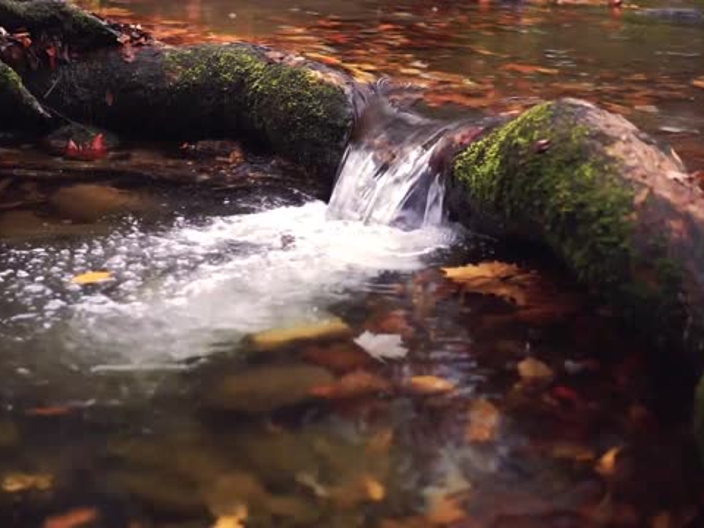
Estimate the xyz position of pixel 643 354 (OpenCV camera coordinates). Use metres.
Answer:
(1.14, 0.35, 3.37)

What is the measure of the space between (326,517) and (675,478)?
1112mm

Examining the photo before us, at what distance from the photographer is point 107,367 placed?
3.18m

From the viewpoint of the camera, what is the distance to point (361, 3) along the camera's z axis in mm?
13313

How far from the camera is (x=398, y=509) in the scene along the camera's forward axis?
2.52 meters

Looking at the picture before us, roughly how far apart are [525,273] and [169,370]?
185 centimetres

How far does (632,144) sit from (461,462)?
5.75ft

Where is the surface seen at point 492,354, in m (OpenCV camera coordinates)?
(0.56, 0.36, 3.42)

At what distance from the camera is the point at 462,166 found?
15.1 ft

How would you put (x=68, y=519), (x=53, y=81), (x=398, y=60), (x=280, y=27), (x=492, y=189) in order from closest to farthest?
(x=68, y=519)
(x=492, y=189)
(x=53, y=81)
(x=398, y=60)
(x=280, y=27)

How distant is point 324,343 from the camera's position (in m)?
3.45

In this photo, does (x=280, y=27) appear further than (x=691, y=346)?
Yes

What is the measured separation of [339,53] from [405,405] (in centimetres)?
651

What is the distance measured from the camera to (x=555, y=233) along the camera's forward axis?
3793 mm

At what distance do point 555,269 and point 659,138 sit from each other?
8.48ft

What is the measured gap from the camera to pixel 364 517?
2.48 meters

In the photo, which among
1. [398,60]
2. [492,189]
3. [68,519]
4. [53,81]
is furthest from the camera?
[398,60]

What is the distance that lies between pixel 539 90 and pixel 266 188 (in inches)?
125

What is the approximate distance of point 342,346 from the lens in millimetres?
3433

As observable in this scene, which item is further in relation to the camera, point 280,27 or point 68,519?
point 280,27

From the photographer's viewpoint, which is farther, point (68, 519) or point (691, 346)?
point (691, 346)

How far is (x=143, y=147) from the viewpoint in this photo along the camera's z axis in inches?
239

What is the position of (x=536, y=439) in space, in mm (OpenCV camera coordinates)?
(619, 590, 2873)
